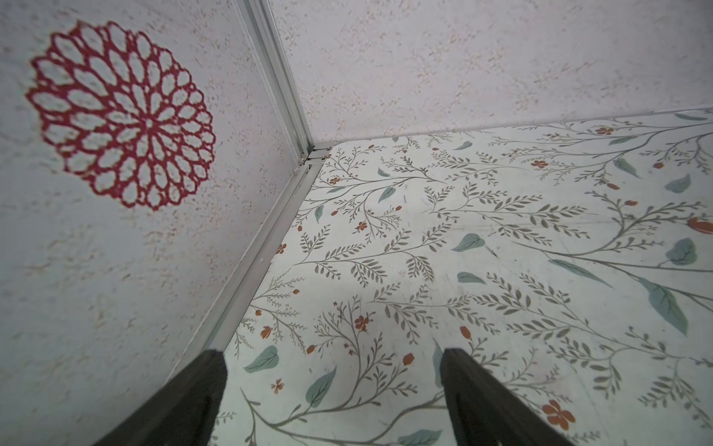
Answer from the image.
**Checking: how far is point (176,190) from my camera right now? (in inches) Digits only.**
10.9

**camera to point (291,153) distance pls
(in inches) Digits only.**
17.7

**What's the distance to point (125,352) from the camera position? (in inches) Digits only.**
9.7

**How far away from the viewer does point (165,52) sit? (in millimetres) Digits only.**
257

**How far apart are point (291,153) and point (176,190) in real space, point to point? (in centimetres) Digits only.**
21.1

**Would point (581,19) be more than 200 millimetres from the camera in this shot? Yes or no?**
Yes.

